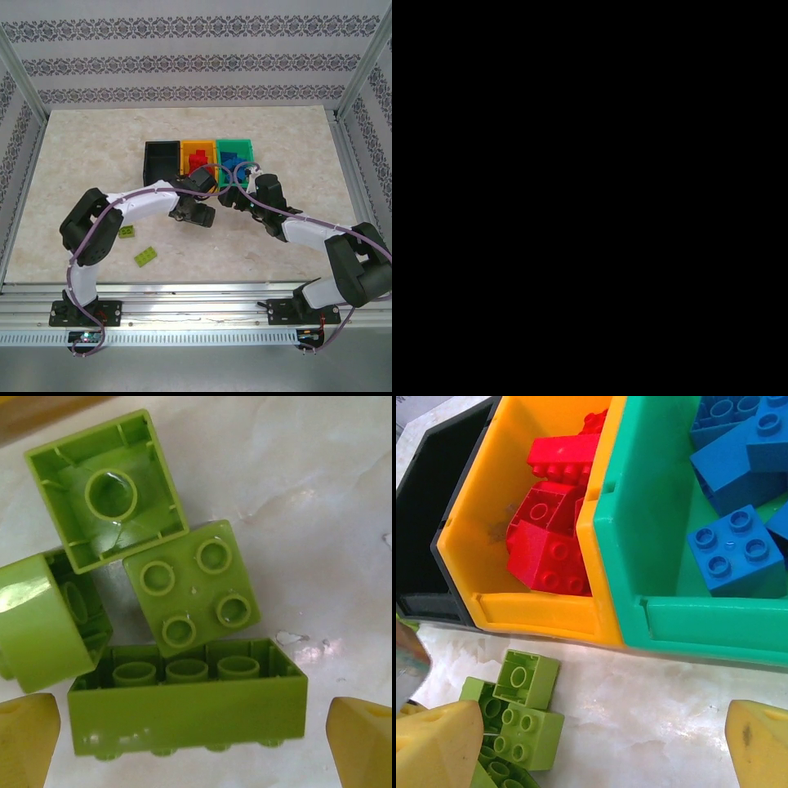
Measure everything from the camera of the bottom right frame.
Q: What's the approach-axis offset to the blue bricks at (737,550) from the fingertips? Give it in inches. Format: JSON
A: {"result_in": 2.5}
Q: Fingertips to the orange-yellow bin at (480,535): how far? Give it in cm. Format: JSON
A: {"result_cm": 16.9}
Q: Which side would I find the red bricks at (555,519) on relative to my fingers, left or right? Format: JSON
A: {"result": "left"}
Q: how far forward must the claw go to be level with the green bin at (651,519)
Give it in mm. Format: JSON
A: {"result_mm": 89}
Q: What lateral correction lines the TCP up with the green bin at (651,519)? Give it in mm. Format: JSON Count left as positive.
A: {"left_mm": -23}
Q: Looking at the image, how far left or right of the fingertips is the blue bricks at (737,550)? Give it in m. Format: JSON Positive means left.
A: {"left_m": -0.057}
